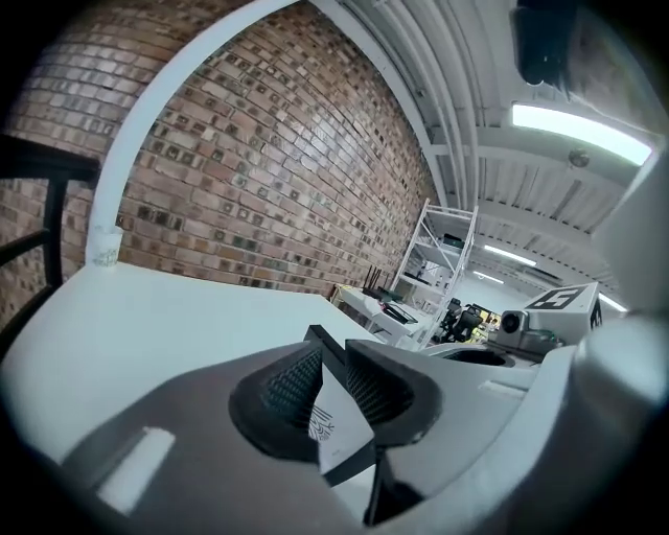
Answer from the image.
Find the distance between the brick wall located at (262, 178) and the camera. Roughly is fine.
Around 24 in.
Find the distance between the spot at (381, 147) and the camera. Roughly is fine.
Around 40 in.
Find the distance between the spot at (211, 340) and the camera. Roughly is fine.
Around 9 in.
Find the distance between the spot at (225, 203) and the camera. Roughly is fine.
Around 22 in.
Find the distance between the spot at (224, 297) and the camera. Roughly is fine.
Around 14 in.
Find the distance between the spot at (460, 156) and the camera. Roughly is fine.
Around 54 in.
